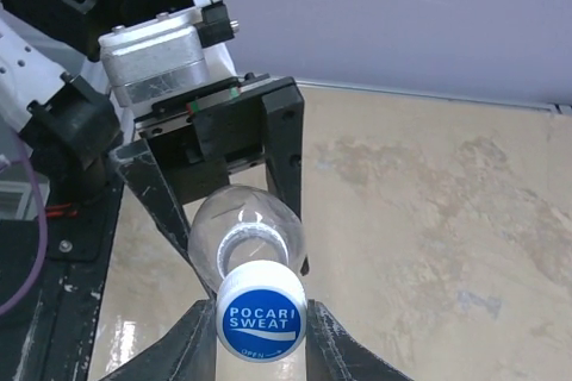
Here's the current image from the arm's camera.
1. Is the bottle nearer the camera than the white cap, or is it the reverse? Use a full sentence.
Of the bottle and the white cap, the lower depth value goes to the white cap.
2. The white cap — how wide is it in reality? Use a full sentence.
To fit around the white cap, the fingers should spread 26 mm.
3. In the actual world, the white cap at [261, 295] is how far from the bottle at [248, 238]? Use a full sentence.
The 3D distance between the white cap at [261, 295] and the bottle at [248, 238] comes to 74 mm.
